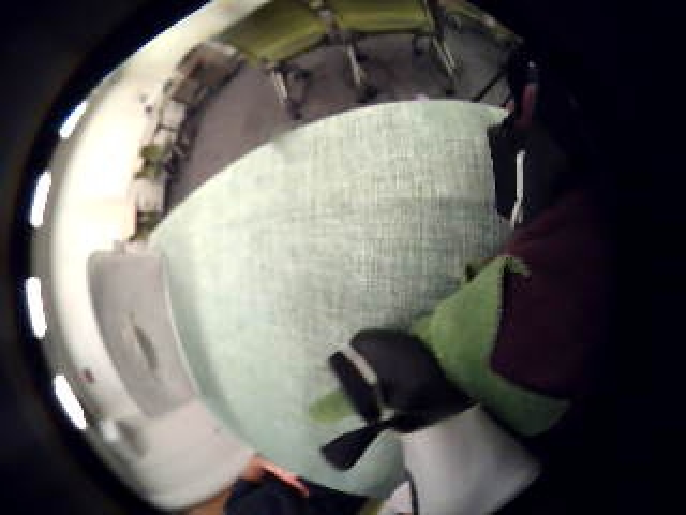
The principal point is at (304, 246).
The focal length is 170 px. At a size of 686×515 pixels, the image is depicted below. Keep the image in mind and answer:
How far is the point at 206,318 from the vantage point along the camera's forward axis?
0.610ft

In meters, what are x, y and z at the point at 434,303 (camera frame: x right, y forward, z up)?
(0.078, 0.081, -0.035)

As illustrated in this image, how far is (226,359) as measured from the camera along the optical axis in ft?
0.57

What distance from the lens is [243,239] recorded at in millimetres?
151

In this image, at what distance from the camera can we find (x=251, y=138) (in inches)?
46.14

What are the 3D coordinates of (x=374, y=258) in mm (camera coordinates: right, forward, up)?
(43, 100, -8)

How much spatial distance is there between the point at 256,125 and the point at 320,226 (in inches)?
58.92

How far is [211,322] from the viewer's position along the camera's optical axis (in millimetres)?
182

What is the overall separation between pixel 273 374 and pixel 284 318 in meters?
0.07

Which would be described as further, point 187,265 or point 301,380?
point 187,265

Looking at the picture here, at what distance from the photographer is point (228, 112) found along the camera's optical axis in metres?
1.39

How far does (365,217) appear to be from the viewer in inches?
4.02

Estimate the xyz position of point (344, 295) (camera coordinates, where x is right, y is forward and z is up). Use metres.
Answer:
(0.027, 0.109, -0.033)

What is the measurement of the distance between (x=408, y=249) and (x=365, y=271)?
0.03 m

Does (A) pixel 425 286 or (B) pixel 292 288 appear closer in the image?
(A) pixel 425 286

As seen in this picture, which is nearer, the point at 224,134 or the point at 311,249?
the point at 311,249

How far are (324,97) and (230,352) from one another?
132.9 cm

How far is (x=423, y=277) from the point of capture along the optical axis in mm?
85

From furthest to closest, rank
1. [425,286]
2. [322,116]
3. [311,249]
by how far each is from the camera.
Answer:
[322,116]
[311,249]
[425,286]

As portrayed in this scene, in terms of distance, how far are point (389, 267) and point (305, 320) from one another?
0.07 metres

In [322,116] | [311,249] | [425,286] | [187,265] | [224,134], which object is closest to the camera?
[425,286]

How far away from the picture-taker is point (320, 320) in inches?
4.59

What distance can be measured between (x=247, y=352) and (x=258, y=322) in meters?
0.05
